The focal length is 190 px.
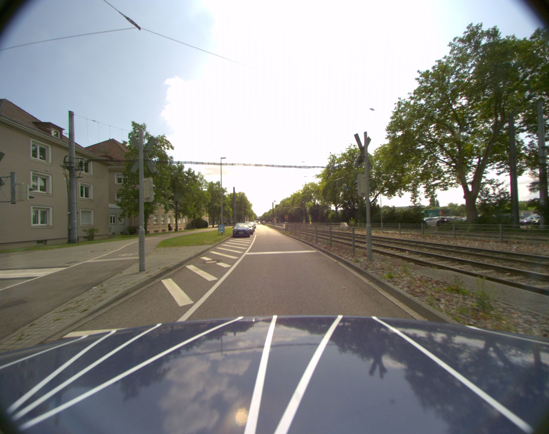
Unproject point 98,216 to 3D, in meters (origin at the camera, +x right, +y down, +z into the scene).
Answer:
(-21.77, -0.36, 23.65)

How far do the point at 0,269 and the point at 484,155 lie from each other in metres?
39.2

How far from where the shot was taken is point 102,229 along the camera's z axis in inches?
958

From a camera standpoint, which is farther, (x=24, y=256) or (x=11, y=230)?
(x=11, y=230)

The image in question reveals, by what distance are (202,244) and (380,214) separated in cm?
3458

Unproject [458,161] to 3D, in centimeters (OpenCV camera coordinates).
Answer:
(2243, -702, 2368)

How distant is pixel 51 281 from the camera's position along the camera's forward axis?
593cm

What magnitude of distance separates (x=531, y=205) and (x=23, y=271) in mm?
34362

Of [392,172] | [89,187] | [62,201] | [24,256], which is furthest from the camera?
[392,172]

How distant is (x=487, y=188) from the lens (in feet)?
65.1

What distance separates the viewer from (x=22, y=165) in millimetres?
16098

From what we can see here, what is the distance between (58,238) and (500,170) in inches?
1992

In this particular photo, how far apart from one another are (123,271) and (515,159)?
3670cm

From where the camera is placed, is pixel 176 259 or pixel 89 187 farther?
pixel 89 187

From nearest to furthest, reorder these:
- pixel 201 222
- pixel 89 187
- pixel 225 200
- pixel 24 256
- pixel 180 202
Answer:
pixel 24 256, pixel 89 187, pixel 180 202, pixel 201 222, pixel 225 200

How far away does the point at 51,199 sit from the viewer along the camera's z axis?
18.3 metres

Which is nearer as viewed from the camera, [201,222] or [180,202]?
[180,202]

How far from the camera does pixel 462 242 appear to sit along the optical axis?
12.7 m

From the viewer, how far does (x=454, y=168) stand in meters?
25.5

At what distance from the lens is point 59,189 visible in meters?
19.1

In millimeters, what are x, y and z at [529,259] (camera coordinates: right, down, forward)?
(10449, 1675, 7937)

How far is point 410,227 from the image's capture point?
29446 mm

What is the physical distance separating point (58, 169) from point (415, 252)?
3121 centimetres
